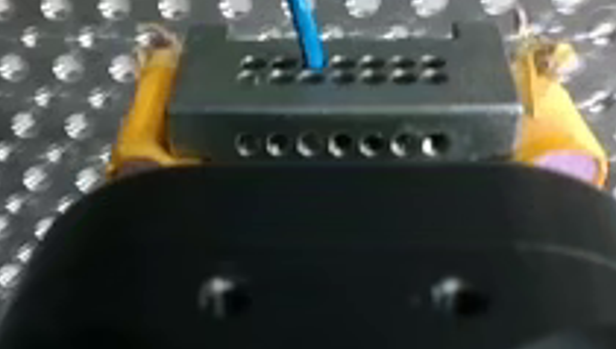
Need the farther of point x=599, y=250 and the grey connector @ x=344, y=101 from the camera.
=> grey connector @ x=344, y=101
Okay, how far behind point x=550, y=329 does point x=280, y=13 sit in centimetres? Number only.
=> 20.7
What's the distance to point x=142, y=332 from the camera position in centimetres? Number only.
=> 7.3
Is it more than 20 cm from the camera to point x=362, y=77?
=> No.
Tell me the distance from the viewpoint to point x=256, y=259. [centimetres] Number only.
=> 8.0
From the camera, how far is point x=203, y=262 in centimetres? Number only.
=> 8.1
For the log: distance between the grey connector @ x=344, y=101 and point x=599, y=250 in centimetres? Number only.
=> 4.6
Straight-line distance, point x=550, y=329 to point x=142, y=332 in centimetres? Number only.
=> 3.4
